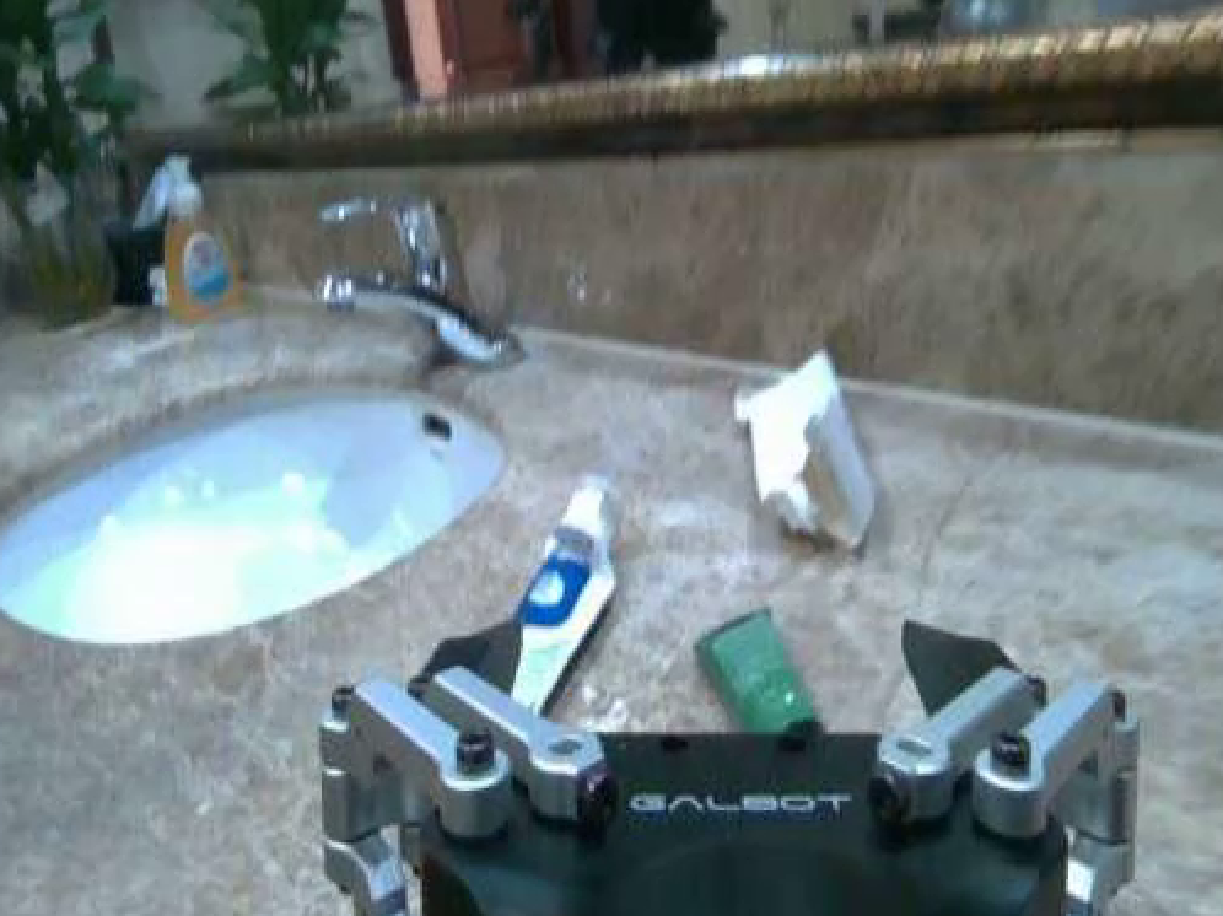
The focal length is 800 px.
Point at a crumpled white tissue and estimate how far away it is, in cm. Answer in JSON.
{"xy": [811, 450], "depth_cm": 39.1}
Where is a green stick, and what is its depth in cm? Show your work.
Position in the image: (757, 669)
Edges: (721, 701), (797, 665)
Size in the image = √((797 − 721)² + (701 − 665)²) = 84 px
Actual size ≈ 3.2 cm
Depth = focal length × actual size / size in the image = 800 × 3.2 / 84 = 30.5 cm
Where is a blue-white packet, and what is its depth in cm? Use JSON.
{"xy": [556, 602], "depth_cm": 38.6}
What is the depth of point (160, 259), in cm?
117.3
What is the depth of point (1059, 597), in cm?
35.8
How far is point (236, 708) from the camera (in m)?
0.368
